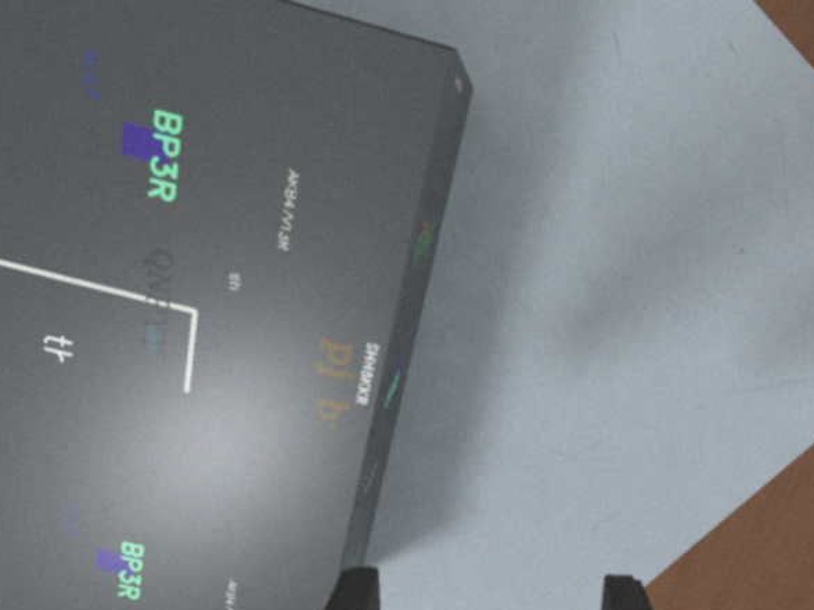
Question: how far do my fingers have to go to hit the box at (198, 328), each way
[mm] Digits only. Count left and up and forward as positive.
Answer: [+69, +64, +17]

Question: What's the distance between the gripper's fingertips and the spot at (96, 209)? [mm] Digits only.
Answer: 128

Question: What is the Euclidean distance from the gripper fingertips to the spot at (75, 2)? [mm] Digits only.
Answer: 157

Question: What side-to-side motion aligns the claw with the spot at (778, 6)? [mm] Digits only. Count left as positive.
Answer: -87

Question: In the image, to point at the spot at (778, 6), up or down for the end effector?
Answer: up

Question: How far into the scene is the spot at (778, 6), counting from the camera? [mm] Digits only.
Answer: 192

